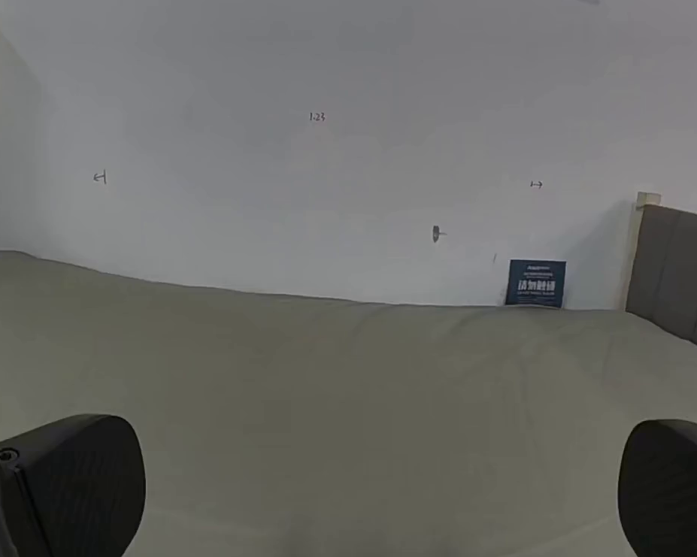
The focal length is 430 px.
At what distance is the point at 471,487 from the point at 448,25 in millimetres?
1045

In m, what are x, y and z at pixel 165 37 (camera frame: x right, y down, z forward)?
(-0.522, -0.638, 0.985)

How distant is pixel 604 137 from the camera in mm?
1026

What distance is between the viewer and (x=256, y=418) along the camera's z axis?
581mm

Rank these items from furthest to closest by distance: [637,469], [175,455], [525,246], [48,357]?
[525,246] → [48,357] → [175,455] → [637,469]

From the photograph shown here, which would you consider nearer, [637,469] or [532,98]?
[637,469]

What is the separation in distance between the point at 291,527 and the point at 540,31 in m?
1.225

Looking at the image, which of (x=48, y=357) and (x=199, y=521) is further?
(x=48, y=357)

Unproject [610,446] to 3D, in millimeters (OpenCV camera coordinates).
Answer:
(356, 250, 502)

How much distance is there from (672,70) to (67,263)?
6.518 feet

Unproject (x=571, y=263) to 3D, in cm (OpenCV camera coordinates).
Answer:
(64.3, -2.8, 113.1)

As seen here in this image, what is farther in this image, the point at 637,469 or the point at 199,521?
the point at 199,521

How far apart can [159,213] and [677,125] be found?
1.582 meters

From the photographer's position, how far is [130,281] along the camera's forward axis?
3.584ft

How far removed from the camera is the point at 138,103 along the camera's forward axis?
3.410 feet

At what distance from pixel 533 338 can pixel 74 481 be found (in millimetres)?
933

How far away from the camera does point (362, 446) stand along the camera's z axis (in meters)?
0.539

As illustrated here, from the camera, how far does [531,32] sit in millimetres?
953

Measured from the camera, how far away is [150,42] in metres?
0.989

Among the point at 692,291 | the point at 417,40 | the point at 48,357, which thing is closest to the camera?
the point at 48,357

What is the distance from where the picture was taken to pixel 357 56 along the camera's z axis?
99.3cm

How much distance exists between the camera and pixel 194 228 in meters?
1.134

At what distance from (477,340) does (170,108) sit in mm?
975
